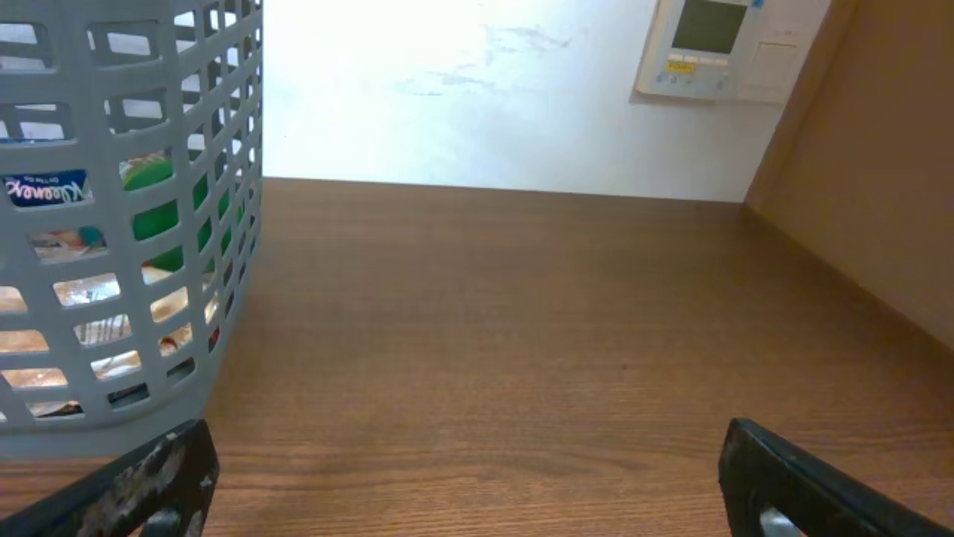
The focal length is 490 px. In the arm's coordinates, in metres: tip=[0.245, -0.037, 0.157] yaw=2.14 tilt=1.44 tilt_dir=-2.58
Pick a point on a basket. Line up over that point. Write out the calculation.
Basket: pixel (130, 73)
Spot straight below the gripper: below the picture
Error right in the picture: about -0.125 m
Error up in the picture: about 0.113 m
Picture right, in the arm's axes = (cos(yaw), sin(yaw)) = (cos(2.14), sin(2.14)) = (-0.539, 0.842)
Picture up, in the arm's axes = (-sin(yaw), cos(yaw)) = (-0.842, -0.539)
Move = error right * picture right + error up * picture up = -0.125 * (-0.539, 0.842) + 0.113 * (-0.842, -0.539) = (-0.028, -0.166) m
Goal = tip + move = (0.245, -0.037) + (-0.028, -0.166) = (0.217, -0.203) m
Distance to move = sqrt((-0.028)^2 + (-0.166)^2) = 0.168 m
Already lined up (within 0.02 m)? 0.168 >= 0.02, so no
